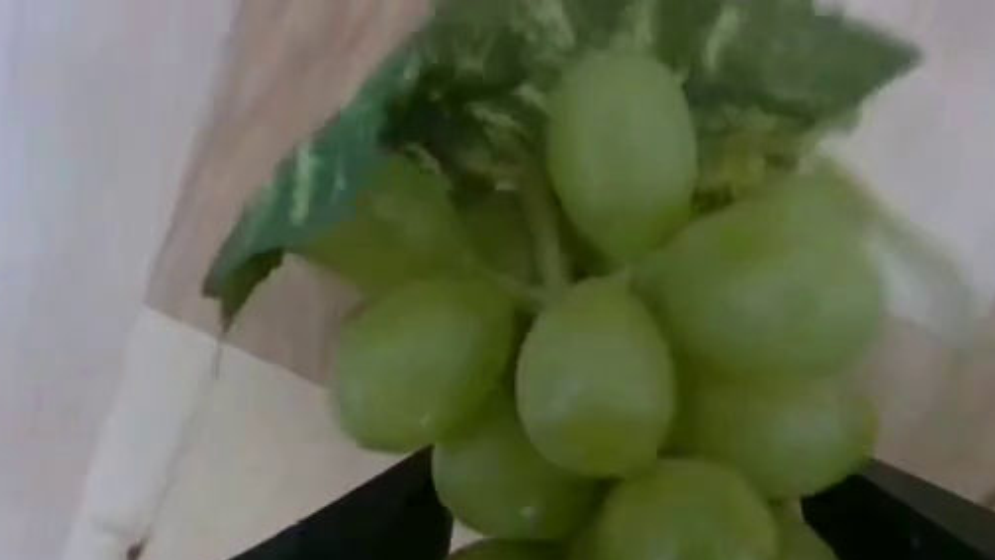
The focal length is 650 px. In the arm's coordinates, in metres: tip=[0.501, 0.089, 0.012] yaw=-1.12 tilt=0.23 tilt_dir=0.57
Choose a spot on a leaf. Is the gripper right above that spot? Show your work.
Leaf: pixel (335, 175)
Spot straight below the gripper: (629, 468)
Error right in the image ≈ -0.039 m
Error up in the image ≈ 0.046 m
Image right, in the arm's axes = (cos(yaw), sin(yaw)) = (cos(-1.12), sin(-1.12)) = (0.436, -0.900)
Image up, in the arm's axes = (-sin(yaw), cos(yaw)) = (0.900, 0.436)
Move = error right × image right + error up × image up = -0.039 × (0.436, -0.900) + 0.046 × (0.900, 0.436) = (0.024, 0.055) m
Target = tip + move = (0.501, 0.089) + (0.024, 0.055) = (0.525, 0.144) m
Distance to move = √(0.024² + 0.055²) = 0.060 m
Lined up (within 0.02 m)? 0.060 ≥ 0.02, so no
